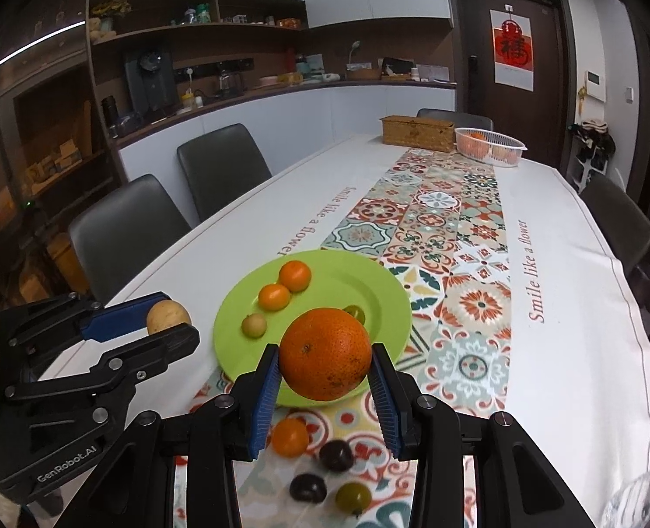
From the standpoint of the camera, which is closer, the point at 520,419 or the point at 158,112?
the point at 520,419

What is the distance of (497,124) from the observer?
1659mm

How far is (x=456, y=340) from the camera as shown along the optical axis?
25.9 cm

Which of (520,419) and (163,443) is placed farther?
(520,419)

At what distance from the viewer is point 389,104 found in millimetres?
1619

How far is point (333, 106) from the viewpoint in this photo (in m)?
1.79

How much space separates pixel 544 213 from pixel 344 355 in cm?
62.7

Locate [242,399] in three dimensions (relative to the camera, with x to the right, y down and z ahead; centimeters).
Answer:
(-2.8, 4.4, 7.8)

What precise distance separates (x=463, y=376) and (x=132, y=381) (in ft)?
0.88

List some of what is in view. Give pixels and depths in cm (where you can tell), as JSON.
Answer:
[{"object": "water bottle", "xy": [636, 506]}, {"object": "green fruit", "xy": [354, 496], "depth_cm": 13.8}, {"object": "small tan fruit", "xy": [254, 325], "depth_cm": 27.7}]

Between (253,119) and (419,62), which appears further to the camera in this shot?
(419,62)

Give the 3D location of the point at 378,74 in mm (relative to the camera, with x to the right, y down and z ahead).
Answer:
(394, -1416, 1616)

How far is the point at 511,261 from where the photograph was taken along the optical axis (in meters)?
0.35

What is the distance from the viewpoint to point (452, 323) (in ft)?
0.91

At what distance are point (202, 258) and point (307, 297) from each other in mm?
232

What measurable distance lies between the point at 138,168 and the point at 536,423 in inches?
46.43

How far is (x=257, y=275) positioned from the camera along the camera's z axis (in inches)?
13.90

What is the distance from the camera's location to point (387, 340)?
25.5 cm
